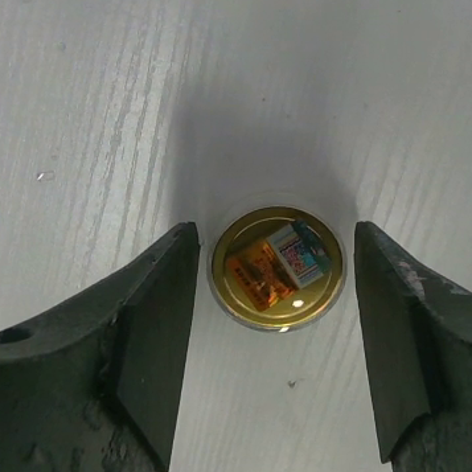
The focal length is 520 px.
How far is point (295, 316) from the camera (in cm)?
15.1
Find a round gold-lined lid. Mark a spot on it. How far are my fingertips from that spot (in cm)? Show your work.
Where the fingertips would meet: at (273, 233), depth ≈ 14.9 cm
Round gold-lined lid: at (254, 239), depth ≈ 14.6 cm
Forward = object depth − fingertip depth = 14.6 − 14.9 = -0.3 cm
Right of the fingertips ≈ -0.5 cm
Down from the fingertips ≈ 0.1 cm
Total distance = √(forward² + right² + down²) = √((-0.3)² + (-0.5)² + 0.1²) = 0.6 cm
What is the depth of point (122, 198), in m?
0.153
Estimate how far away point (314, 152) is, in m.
0.153
